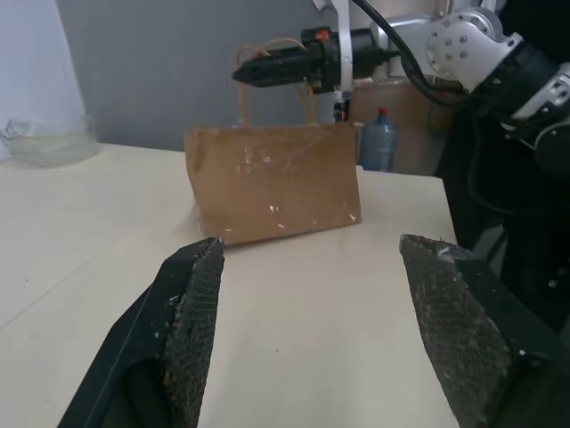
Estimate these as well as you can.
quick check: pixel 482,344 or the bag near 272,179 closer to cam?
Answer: pixel 482,344
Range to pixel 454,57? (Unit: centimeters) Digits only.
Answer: 29.2
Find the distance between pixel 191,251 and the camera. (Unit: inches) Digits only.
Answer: 3.3
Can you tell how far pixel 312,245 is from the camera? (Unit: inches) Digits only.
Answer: 16.1
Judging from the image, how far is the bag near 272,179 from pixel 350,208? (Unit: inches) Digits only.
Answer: 4.2
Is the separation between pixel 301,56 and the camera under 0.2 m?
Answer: no
